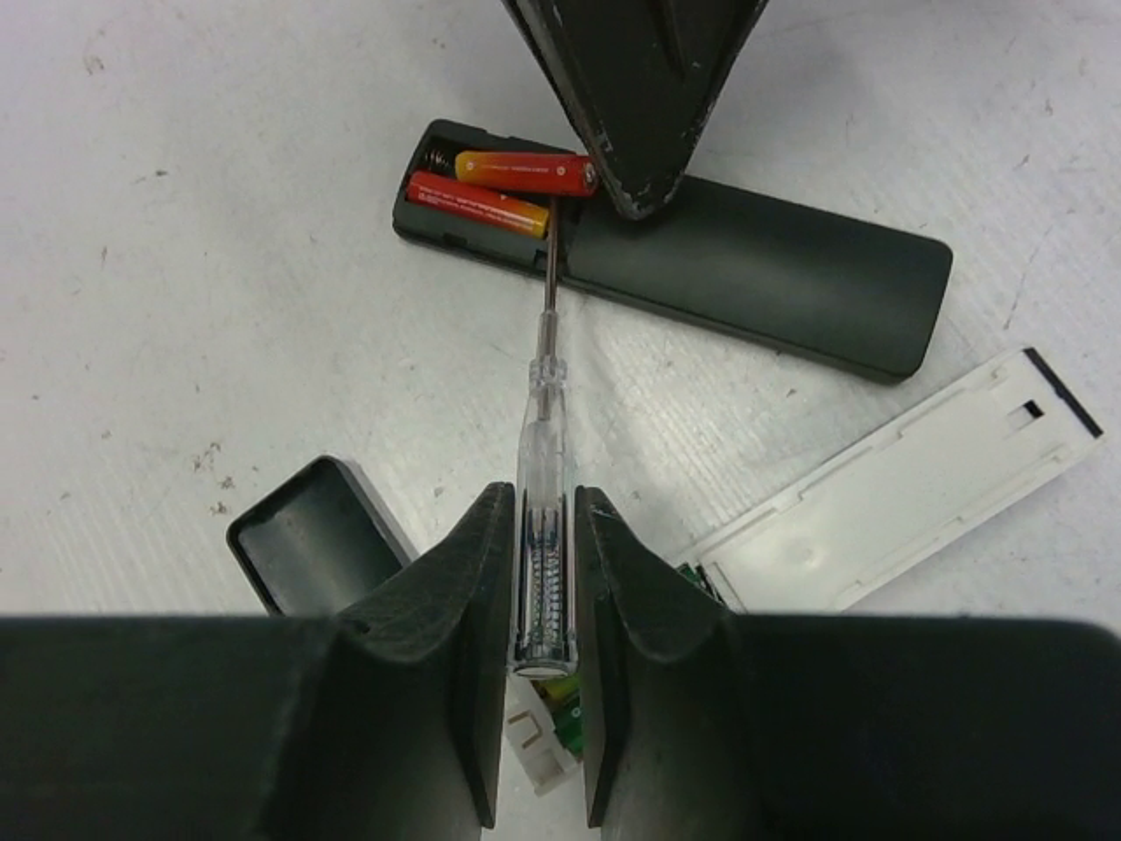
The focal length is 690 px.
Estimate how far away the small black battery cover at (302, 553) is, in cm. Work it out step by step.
Real size: about 4.1 cm
Endpoints: (253, 588), (381, 498)
Size in pixels = sqrt((381 - 253)^2 + (588 - 498)^2) = 156 px
Distance from the camera = focal length * real size / size in pixels = 690 * 4.1 / 156 = 18.1 cm
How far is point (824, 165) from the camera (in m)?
0.194
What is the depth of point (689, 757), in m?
0.045
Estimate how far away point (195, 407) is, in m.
0.207
